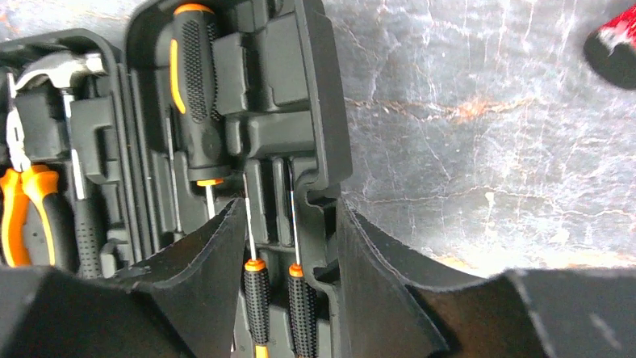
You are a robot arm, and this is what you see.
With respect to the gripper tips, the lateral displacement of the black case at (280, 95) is 0.005 m to the left.
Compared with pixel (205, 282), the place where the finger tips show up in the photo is higher.
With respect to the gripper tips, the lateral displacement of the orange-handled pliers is 0.188 m to the left.
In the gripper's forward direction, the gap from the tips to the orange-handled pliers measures 0.066 m.
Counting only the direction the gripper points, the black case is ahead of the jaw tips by 0.054 m.
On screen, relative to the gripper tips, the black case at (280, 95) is higher.
